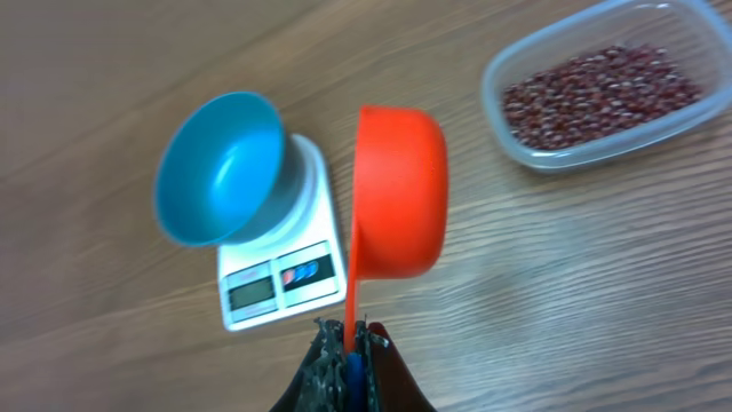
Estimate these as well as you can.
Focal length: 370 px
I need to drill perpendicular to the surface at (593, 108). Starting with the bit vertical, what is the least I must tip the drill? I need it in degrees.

10

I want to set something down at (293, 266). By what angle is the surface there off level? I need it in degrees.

8

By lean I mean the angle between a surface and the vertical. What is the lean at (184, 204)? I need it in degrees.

13

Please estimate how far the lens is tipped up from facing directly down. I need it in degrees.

31

